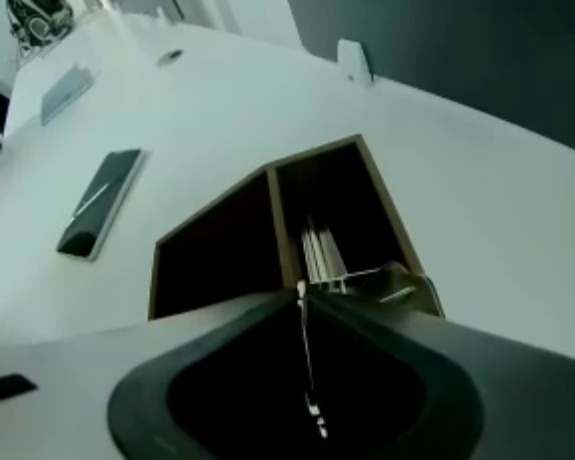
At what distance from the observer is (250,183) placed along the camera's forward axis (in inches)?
6.81

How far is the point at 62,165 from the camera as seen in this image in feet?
1.500

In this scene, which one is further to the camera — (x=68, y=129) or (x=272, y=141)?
(x=68, y=129)

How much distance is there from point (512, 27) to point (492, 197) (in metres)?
0.142

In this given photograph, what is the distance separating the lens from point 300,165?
0.162m

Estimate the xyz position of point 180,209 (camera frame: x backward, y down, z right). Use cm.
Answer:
(-32.8, -2.0, -11.8)

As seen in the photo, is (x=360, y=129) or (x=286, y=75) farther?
(x=286, y=75)

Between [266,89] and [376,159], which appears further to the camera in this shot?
[266,89]

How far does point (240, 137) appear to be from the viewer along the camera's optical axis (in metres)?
0.355

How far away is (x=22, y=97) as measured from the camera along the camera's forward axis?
0.789 metres

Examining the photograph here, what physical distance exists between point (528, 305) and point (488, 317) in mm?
32

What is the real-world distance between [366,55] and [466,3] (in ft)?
0.468

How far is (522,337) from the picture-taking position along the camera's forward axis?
0.184 metres

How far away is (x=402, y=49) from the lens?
0.842 ft

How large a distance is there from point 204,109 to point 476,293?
397mm

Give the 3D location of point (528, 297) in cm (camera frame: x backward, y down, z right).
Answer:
(-19.2, 5.9, 17.4)

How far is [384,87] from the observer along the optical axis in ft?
1.050

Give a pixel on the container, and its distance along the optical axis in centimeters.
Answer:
[216, 253], 22.1 centimeters
